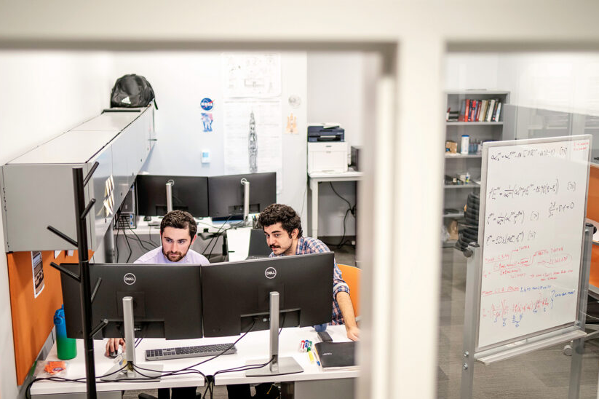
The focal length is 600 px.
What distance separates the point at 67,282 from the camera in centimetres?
281

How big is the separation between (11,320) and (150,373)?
27.1 inches

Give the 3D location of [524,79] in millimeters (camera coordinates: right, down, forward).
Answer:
(1205, -641, 3197)

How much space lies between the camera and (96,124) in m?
4.51

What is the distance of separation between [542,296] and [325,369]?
1160 millimetres

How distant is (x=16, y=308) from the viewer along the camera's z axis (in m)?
2.84

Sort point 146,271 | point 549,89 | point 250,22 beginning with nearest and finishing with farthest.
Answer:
point 250,22 → point 146,271 → point 549,89

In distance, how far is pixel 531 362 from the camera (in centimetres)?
341

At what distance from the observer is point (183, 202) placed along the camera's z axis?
193 inches

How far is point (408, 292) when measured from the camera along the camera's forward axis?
824 mm

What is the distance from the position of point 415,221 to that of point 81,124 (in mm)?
4155

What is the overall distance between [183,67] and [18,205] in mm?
4144

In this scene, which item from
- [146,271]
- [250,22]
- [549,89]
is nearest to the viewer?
[250,22]

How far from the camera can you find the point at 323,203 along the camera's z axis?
301 inches

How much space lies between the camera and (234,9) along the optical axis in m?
0.75

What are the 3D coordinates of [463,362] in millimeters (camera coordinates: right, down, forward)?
(828, 827, 2992)

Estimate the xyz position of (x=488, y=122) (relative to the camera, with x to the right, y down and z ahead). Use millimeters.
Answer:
(928, -376, 2924)

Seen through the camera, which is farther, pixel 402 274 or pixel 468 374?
pixel 468 374

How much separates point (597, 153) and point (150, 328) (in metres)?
2.29

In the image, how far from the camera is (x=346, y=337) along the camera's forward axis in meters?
3.30

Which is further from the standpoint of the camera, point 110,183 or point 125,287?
point 110,183

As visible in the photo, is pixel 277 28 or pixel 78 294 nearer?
pixel 277 28

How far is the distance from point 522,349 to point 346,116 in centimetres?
487
